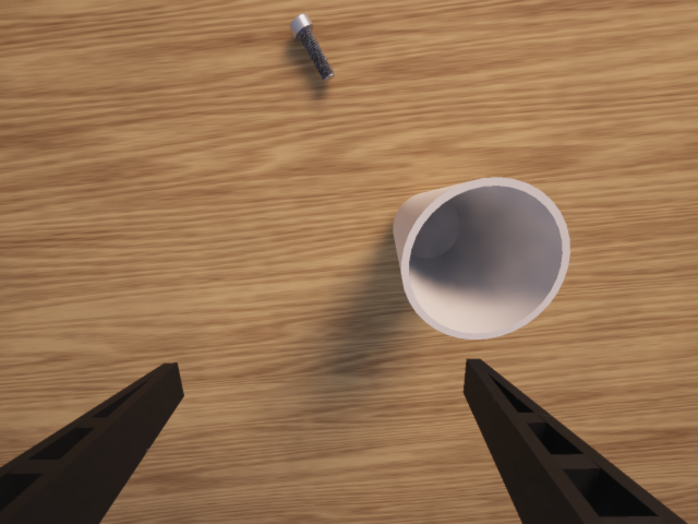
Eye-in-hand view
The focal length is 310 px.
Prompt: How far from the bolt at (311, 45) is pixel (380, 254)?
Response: 0.131 m

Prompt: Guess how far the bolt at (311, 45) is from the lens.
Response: 0.172 m

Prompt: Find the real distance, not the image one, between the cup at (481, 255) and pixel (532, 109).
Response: 0.099 m

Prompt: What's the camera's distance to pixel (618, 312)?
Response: 0.229 m

